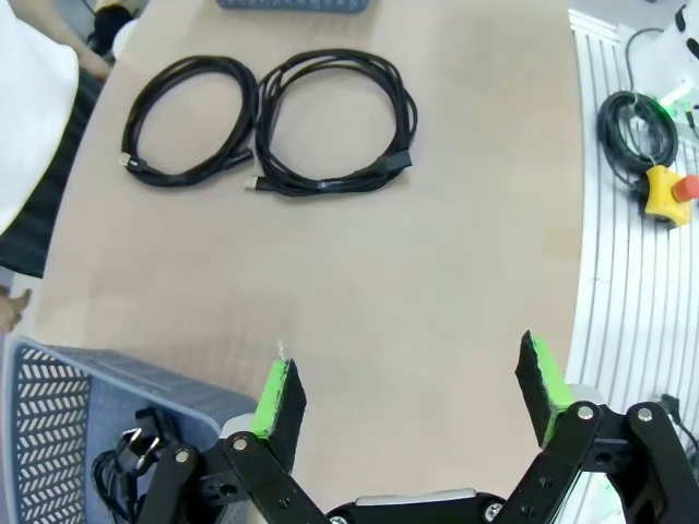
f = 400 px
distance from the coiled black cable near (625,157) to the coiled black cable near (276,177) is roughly 51.2 cm
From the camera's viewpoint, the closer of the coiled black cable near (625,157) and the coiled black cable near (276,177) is the coiled black cable near (276,177).
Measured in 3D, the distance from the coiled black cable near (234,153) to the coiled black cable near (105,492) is 40.2 cm.
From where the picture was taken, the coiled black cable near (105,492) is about 32.9 cm away.
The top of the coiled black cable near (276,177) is 3.0 cm above the tabletop.
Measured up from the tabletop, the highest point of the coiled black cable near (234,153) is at 2.1 cm.
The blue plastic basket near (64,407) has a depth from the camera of 31.7 cm.
